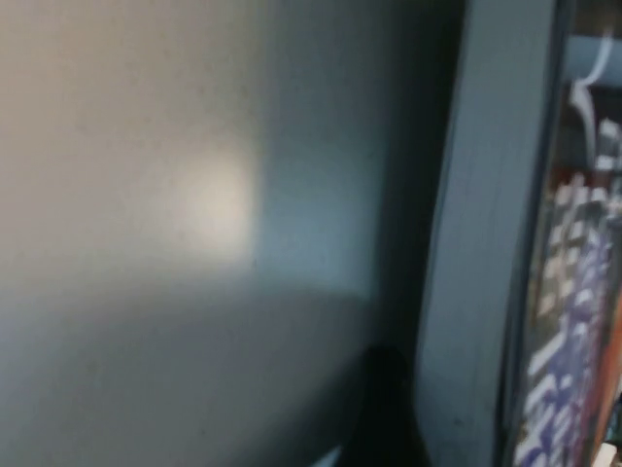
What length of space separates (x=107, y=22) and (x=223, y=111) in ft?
0.073

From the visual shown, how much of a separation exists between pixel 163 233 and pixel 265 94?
0.030 meters

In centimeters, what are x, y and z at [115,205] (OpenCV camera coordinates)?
(-2.6, -0.4, 7.8)

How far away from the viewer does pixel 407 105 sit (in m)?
0.133

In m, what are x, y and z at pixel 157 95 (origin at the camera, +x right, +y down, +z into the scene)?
(-0.021, -0.019, 0.081)

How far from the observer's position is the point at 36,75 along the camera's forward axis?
67mm

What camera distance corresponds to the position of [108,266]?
7.9cm

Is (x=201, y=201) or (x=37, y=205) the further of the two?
(x=201, y=201)

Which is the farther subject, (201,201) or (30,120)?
(201,201)

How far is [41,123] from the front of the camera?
0.226ft

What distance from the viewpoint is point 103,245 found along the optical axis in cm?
7.8

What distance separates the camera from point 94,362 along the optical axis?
0.259 ft

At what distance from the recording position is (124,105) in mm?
77

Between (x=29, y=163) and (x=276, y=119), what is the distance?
0.044 metres

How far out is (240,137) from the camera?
9.5 centimetres

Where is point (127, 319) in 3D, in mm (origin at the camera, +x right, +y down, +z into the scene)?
(-26, 12, 82)

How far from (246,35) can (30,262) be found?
4.8 cm

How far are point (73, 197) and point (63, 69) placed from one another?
15mm

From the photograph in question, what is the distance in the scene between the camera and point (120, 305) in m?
0.081
